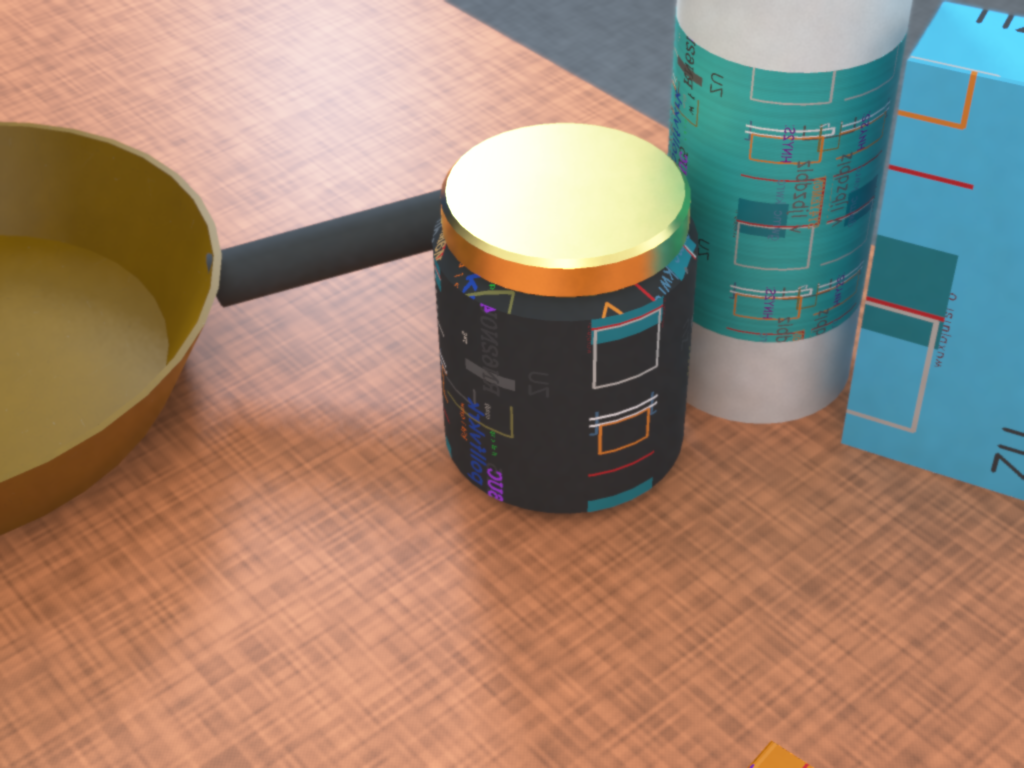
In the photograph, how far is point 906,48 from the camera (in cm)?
235.5

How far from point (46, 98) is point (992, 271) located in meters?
0.485

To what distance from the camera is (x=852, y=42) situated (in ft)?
1.555

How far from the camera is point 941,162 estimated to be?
47.8 cm

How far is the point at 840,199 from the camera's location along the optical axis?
515 mm

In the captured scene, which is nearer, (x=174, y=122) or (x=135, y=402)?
(x=135, y=402)

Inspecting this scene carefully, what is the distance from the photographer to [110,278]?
646 mm

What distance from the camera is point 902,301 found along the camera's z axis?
51.6 centimetres

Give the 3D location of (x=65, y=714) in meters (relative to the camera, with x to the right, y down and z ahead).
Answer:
(-0.141, 0.104, 0.484)

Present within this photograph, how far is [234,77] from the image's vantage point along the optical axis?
0.777 m

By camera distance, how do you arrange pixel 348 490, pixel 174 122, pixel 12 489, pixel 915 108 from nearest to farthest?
pixel 915 108, pixel 12 489, pixel 348 490, pixel 174 122

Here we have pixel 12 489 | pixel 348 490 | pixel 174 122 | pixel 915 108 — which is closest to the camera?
pixel 915 108

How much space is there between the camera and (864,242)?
54.1 centimetres

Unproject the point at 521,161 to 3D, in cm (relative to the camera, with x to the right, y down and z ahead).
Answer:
(0.3, -7.4, 51.1)

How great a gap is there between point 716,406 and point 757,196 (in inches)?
3.85

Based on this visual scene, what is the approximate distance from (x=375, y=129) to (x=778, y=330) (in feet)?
0.885

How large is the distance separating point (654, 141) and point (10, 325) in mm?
304

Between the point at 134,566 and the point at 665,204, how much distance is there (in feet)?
0.722

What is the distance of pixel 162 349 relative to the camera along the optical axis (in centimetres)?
61.1

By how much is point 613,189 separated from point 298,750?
204mm

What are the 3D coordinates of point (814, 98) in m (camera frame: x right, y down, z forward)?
(0.096, -0.090, 0.485)

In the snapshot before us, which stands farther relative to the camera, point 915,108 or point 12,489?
point 12,489

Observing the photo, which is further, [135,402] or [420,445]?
[420,445]
